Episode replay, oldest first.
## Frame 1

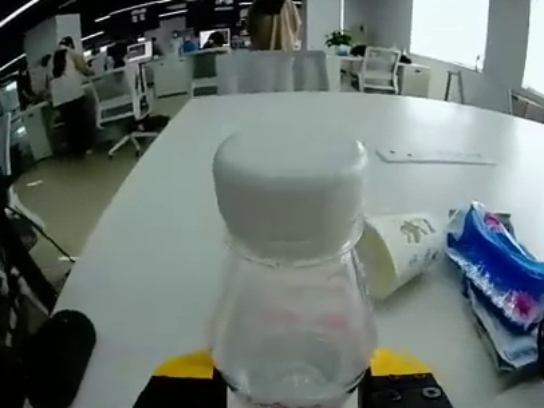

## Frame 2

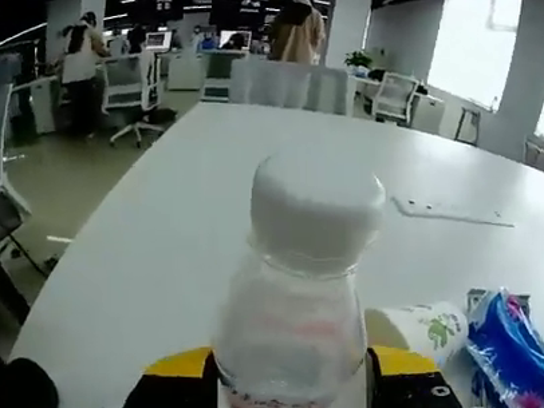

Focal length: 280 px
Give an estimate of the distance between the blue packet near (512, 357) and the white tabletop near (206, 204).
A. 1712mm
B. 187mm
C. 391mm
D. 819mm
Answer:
C.
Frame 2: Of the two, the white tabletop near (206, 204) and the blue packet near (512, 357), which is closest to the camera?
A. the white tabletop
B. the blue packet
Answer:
B.
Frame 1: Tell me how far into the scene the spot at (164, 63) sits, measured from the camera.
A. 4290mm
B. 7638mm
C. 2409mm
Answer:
A.
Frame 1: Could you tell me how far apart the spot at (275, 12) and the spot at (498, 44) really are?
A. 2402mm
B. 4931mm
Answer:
A.
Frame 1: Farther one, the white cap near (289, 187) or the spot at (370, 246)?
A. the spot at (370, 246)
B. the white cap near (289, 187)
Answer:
A.
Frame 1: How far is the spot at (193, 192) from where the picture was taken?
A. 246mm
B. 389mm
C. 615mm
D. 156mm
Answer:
B.
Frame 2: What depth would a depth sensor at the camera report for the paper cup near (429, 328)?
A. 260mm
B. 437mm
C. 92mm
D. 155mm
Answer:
D.
